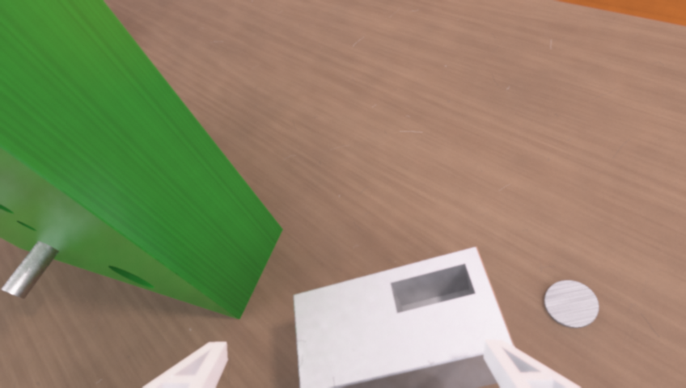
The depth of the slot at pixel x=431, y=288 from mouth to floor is 2 cm.
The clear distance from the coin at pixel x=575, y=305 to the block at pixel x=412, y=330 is 2 cm.
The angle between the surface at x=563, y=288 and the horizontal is 0°.
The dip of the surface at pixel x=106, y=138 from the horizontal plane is 90°.
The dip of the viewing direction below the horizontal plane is 51°.
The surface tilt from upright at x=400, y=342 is 90°.
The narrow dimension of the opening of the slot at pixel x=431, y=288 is 1 cm.
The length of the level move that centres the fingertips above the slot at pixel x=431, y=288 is 3 cm.
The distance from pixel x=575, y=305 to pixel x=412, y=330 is 7 cm.
